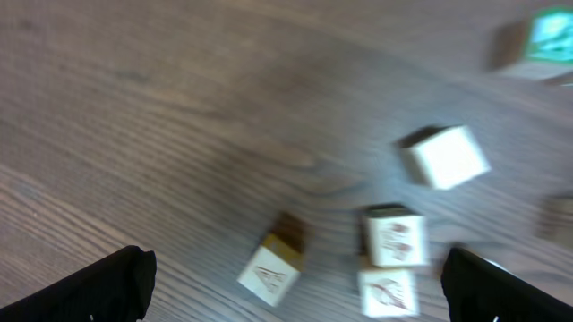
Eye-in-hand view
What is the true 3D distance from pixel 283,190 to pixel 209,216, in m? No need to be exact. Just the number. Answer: 0.06
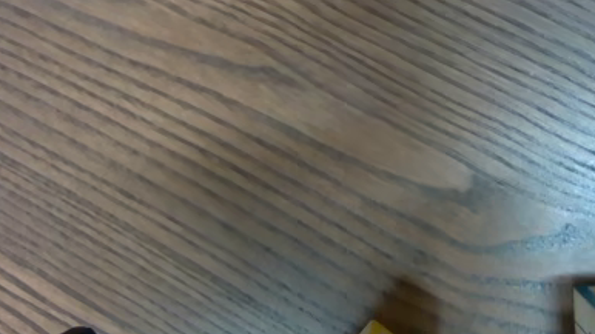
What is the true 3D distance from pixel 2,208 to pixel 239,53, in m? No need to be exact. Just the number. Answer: 0.12
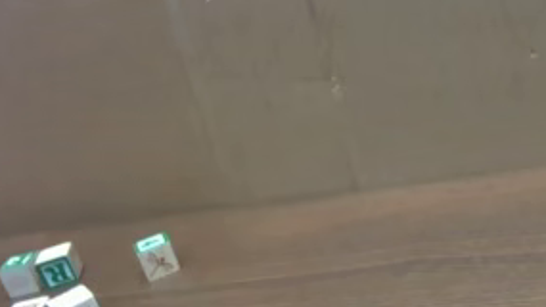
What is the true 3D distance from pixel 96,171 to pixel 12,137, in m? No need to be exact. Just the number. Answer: 0.10
